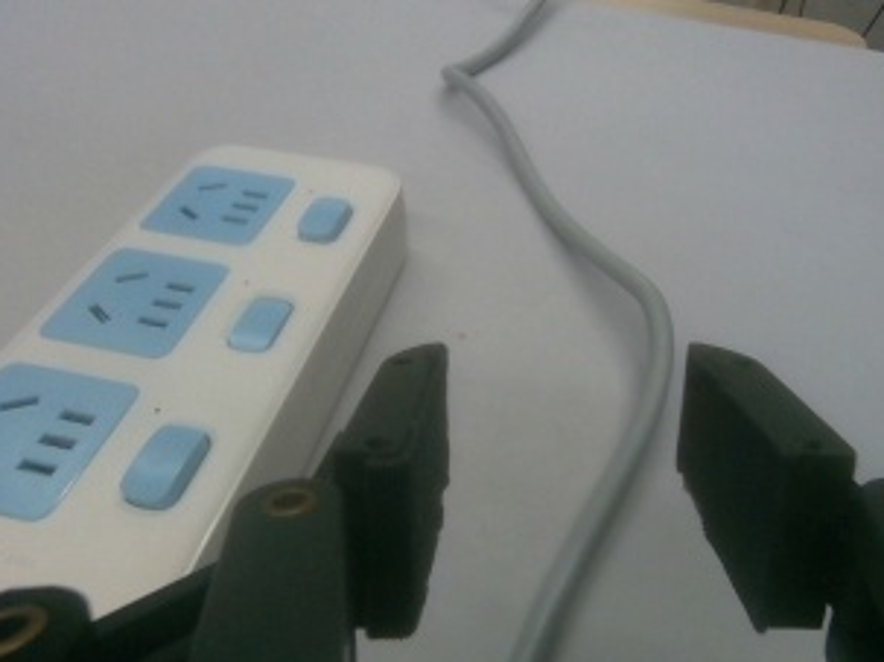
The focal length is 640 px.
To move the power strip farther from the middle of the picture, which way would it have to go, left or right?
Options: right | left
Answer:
left
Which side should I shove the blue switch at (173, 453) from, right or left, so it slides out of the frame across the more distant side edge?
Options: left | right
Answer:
left
